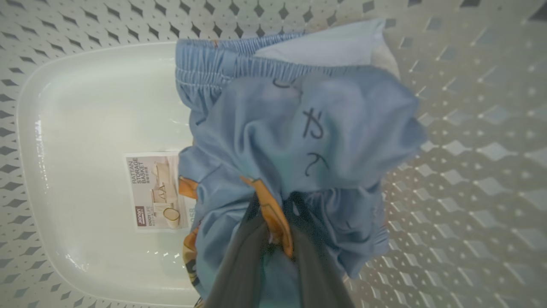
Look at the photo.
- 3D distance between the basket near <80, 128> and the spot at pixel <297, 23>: 17.3 cm
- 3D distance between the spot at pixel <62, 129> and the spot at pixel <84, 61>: 5.7 cm
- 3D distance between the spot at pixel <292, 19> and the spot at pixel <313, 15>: 1.2 cm
